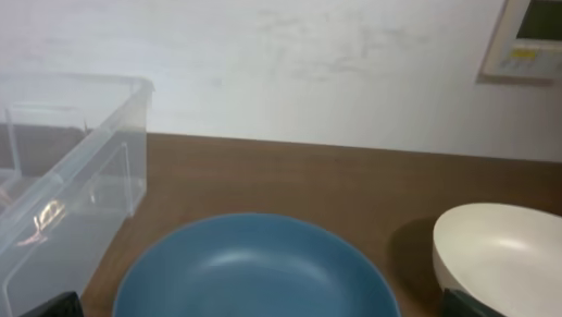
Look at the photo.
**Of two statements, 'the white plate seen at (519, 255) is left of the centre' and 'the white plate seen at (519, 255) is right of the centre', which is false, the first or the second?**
The first

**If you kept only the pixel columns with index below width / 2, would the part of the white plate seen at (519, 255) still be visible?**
No

